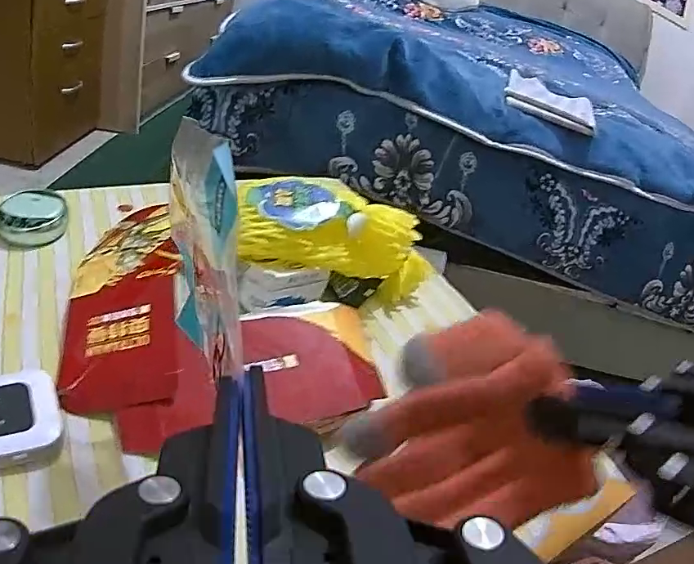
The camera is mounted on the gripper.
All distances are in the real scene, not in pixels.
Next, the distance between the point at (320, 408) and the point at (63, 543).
Approximately 9.0 inches.

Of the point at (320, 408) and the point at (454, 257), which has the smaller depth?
That's the point at (320, 408).

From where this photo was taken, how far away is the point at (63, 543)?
It's about 2.5 inches away.

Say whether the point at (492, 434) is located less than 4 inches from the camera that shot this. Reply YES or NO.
NO

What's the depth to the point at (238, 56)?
It's roughly 23.1 inches from the lens.

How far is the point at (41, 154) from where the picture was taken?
Its depth is about 50.2 inches.

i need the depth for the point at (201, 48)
Roughly 78.8 inches from the viewpoint.

